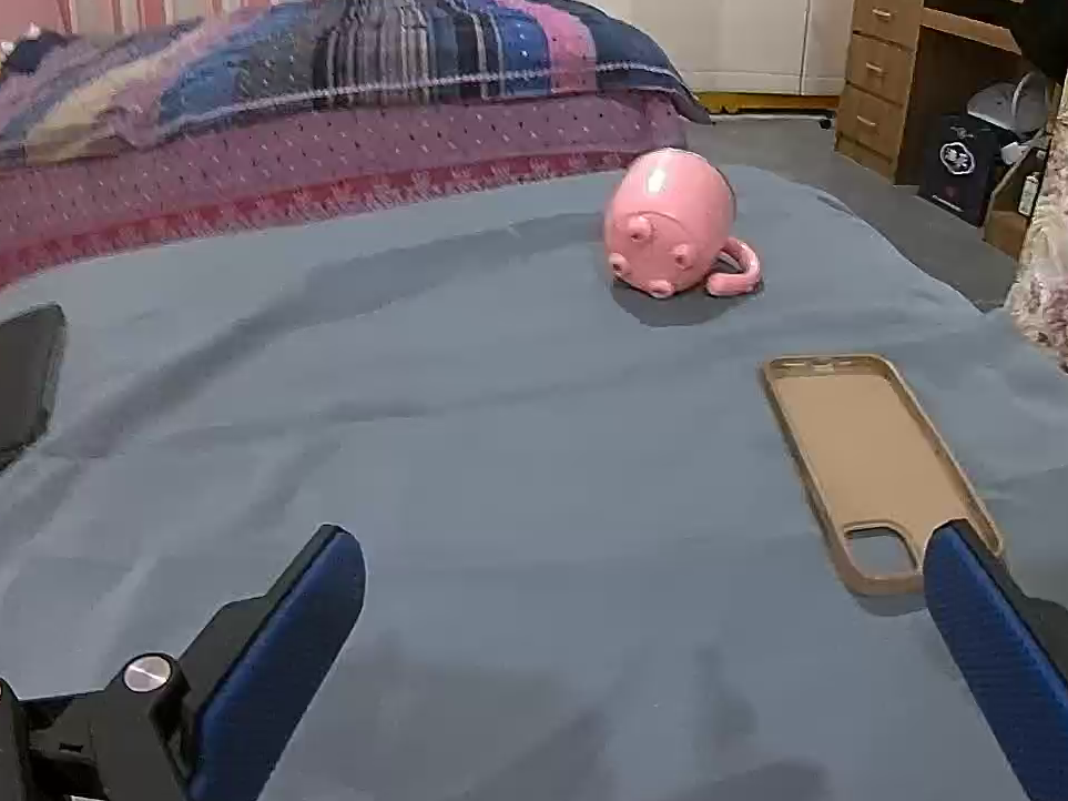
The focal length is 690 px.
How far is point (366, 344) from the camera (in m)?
0.361
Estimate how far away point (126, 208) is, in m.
1.012
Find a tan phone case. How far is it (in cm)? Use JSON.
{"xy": [876, 467], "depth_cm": 29.7}
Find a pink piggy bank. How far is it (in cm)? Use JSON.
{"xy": [668, 222], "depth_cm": 39.3}
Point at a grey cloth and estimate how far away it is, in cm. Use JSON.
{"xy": [612, 782], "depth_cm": 17.6}
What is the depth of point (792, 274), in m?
0.453
